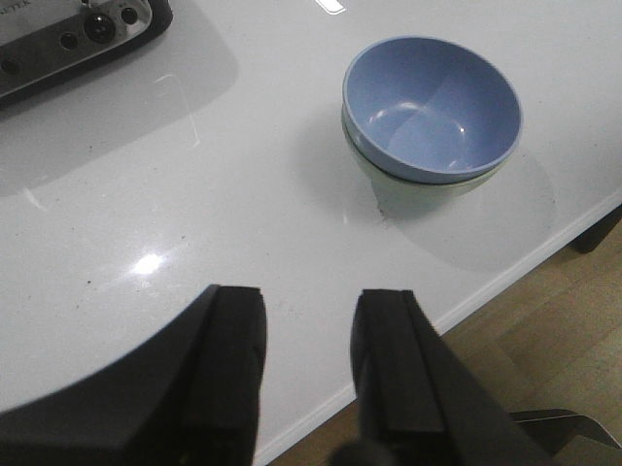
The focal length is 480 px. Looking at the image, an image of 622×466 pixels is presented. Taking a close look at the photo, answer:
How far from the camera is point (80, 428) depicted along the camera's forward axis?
2.46 inches

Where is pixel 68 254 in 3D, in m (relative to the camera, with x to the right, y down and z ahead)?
(-0.195, 0.035, 0.384)

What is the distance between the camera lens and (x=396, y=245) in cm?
37.3

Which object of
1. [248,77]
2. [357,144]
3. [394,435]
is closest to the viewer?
[394,435]

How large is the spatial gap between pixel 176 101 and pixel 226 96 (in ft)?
0.16

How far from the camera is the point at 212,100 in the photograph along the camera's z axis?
46.0 cm

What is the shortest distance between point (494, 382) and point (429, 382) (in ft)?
3.57

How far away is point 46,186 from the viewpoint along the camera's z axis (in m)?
0.42

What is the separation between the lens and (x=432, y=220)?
1.250ft

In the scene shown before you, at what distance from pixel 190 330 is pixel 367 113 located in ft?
1.05

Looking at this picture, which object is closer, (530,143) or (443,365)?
(443,365)

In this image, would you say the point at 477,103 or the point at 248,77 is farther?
the point at 248,77

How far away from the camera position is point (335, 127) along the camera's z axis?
17.13 inches

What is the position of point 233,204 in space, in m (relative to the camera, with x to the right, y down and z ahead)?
(-0.066, -0.006, 0.400)

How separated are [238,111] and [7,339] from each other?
0.863ft

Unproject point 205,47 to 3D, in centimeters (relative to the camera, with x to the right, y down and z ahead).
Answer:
(-11.1, -17.1, 49.9)

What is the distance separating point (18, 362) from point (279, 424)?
0.19 metres

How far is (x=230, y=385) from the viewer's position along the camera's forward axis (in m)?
0.08

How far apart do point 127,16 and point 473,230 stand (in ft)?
1.22

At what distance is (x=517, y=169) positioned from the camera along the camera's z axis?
40.1 cm

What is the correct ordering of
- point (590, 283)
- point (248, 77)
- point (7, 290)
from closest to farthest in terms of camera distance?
1. point (7, 290)
2. point (248, 77)
3. point (590, 283)

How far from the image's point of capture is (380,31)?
496 mm

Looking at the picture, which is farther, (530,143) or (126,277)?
(530,143)
